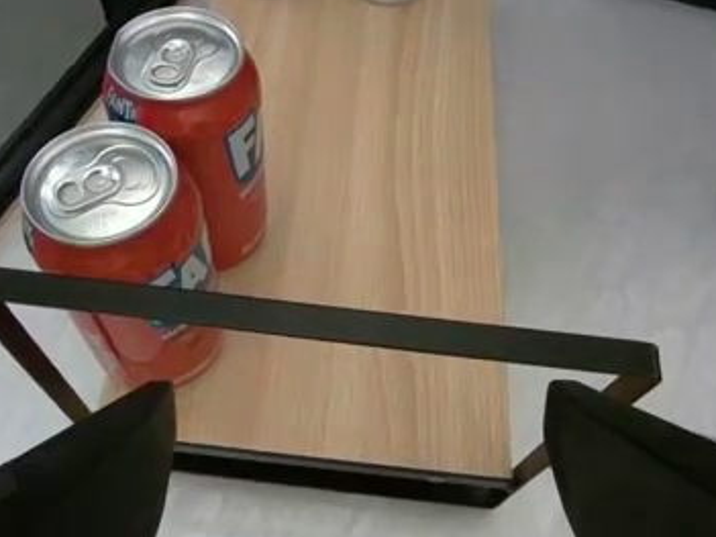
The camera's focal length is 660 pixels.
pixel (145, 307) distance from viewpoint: 7 inches.
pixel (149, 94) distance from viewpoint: 9 inches.
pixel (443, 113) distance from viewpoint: 17 inches.
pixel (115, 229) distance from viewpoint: 8 inches.
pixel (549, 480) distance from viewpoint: 14 inches.
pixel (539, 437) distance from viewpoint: 14 inches.
